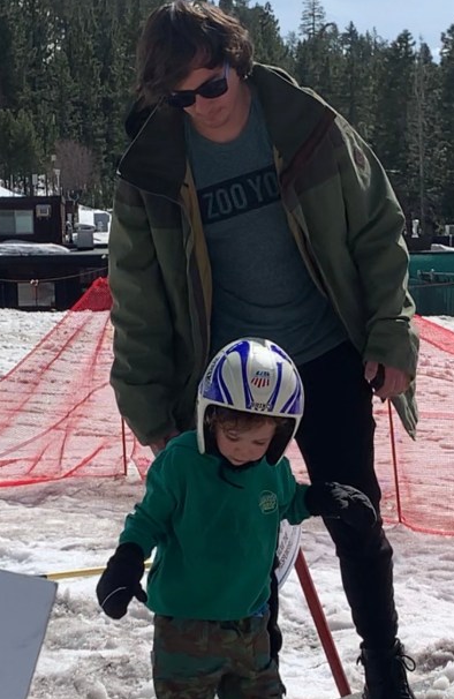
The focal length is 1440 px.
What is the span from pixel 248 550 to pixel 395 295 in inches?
34.9

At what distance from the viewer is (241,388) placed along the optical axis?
9.73 feet

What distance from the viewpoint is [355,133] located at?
145 inches

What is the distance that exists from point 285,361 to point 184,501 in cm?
36

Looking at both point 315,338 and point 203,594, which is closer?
point 203,594

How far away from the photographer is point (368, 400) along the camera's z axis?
146 inches

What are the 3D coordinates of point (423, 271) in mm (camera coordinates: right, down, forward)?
(4979, -1968, 36667)

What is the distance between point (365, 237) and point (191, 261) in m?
0.45

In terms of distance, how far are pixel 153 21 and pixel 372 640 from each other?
5.39 ft

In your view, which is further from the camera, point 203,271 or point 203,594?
point 203,271

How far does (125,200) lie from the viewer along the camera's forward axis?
12.1 feet

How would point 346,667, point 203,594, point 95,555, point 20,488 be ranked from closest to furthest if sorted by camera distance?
point 203,594
point 346,667
point 95,555
point 20,488

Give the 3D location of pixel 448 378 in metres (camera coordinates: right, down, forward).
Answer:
(1.72, 0.23, 11.16)

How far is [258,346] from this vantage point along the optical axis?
3033 millimetres

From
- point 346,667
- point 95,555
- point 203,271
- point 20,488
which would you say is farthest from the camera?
point 20,488

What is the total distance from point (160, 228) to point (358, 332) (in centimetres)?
56

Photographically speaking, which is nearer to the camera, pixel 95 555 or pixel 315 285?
pixel 315 285

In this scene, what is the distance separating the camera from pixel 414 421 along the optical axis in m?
3.83

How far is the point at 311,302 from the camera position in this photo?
12.0ft

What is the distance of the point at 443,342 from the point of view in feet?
34.8

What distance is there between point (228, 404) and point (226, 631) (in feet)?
1.58

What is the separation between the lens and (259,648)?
3086mm

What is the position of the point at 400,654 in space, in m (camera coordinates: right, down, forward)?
(0.45, 0.80, 3.74)
